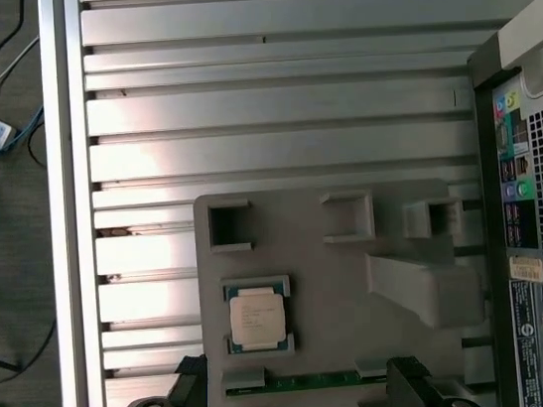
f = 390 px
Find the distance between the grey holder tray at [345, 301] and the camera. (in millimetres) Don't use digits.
three hundred twenty-five millimetres
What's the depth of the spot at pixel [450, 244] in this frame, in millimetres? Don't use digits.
three hundred thirty-two millimetres
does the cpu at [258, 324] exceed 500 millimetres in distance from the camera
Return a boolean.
false
